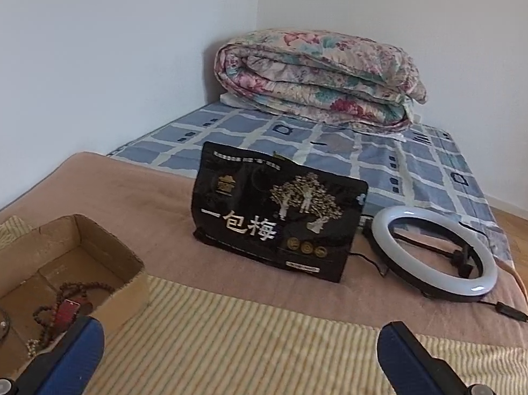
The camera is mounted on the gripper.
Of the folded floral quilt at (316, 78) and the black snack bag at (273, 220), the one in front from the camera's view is the black snack bag.
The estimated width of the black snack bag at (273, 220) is 15cm.
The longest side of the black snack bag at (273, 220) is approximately 23cm.
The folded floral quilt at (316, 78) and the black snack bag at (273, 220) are 79cm apart.
